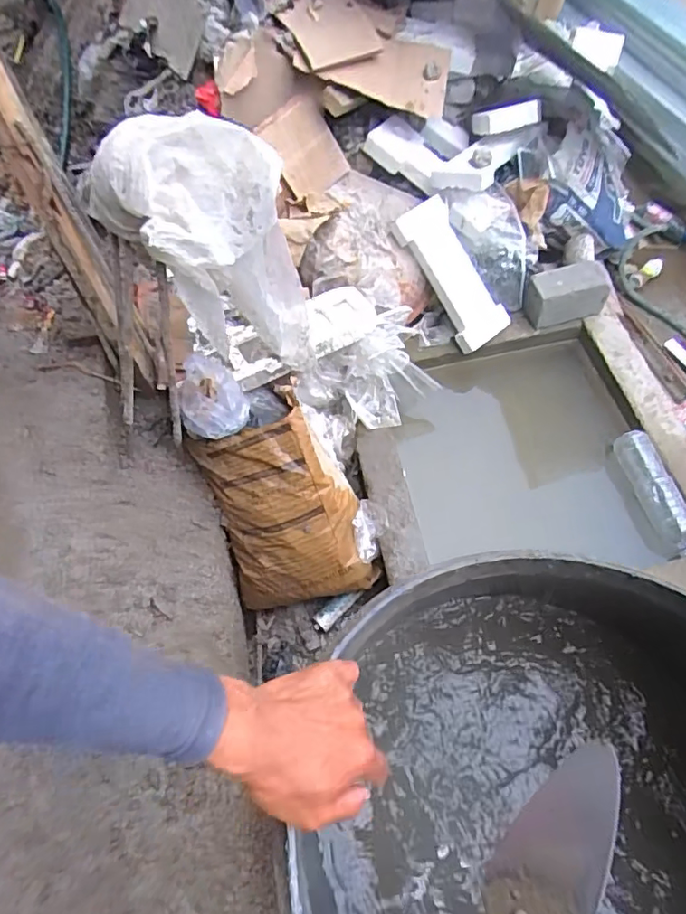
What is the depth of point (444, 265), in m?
1.445
